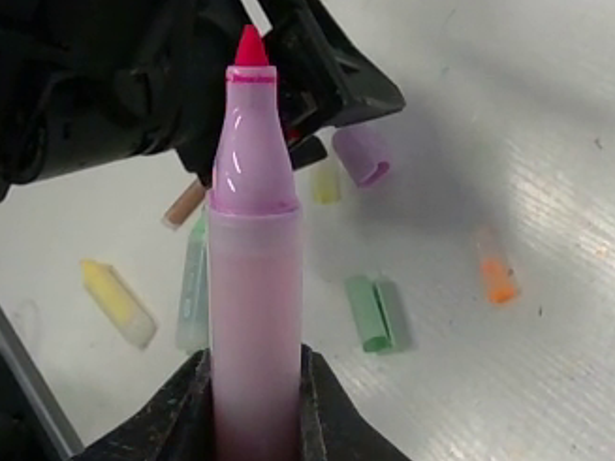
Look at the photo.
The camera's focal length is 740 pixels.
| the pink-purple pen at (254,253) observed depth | 107 mm. |
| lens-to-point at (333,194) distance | 459 mm. |
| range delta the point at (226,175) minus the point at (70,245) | -501 mm. |
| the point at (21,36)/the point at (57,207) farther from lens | The point at (57,207). |
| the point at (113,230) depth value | 579 mm. |
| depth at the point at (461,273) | 394 mm. |
